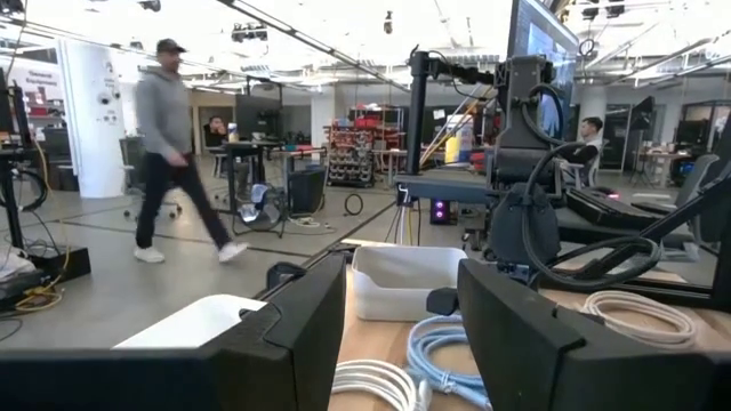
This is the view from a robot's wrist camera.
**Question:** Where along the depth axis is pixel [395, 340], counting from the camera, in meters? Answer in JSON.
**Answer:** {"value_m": 0.518}

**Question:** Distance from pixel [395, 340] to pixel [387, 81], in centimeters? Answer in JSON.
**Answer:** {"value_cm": 563.2}

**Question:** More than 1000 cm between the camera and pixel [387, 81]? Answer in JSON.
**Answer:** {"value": false}

